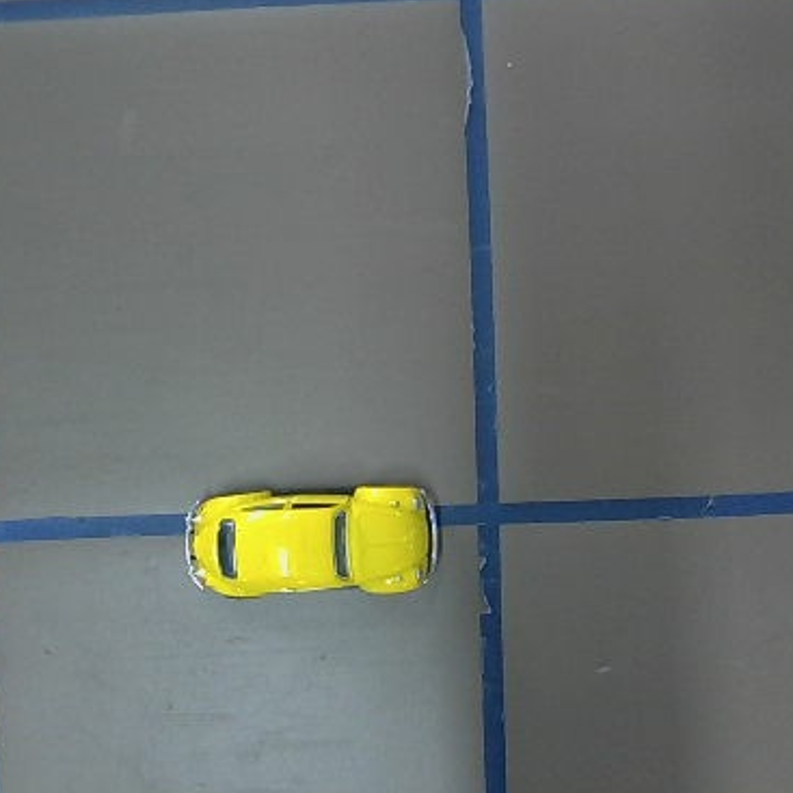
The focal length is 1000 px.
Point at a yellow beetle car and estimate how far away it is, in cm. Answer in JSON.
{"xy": [253, 543], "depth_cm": 43.9}
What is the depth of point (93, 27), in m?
0.459
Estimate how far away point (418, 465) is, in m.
0.465
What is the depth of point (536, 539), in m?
0.464
